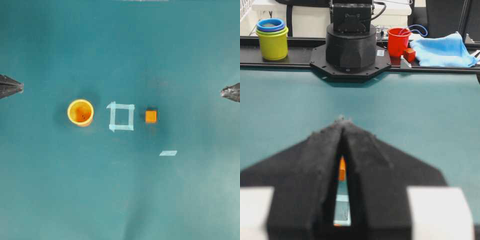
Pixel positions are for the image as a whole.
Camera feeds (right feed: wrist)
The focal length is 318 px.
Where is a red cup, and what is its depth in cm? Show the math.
Location: (398, 41)
Endpoints: (387, 43), (408, 44)
Size in the image = √((408 − 387)² + (44 − 43)²) = 21 px
True size ≈ 5.6 cm
Distance = focal length × true size ÷ size in the image = 318 × 5.6 ÷ 21 = 84.8 cm
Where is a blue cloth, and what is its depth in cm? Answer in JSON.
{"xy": [444, 50], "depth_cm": 91.1}
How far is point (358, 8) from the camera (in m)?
0.72
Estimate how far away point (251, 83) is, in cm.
76.2
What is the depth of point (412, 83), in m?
0.77
